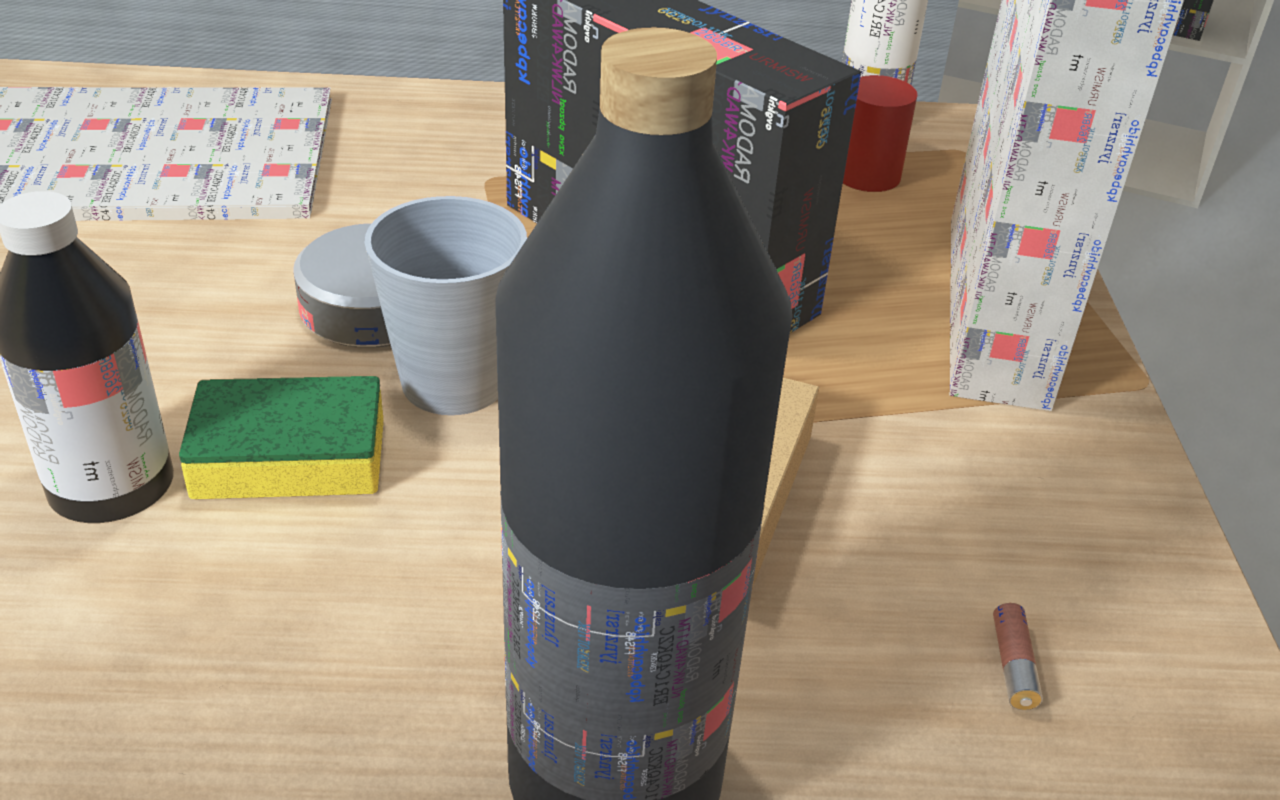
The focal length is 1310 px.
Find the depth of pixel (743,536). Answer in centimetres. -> approximately 41.4 cm
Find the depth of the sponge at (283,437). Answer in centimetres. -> approximately 63.7 cm
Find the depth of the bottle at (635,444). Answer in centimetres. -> approximately 36.7 cm
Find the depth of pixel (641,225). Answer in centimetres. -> approximately 34.6 cm
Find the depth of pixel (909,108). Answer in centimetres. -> approximately 87.4 cm
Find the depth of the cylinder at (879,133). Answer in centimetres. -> approximately 87.8 cm
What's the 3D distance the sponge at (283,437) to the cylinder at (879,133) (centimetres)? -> approximately 45.7 cm
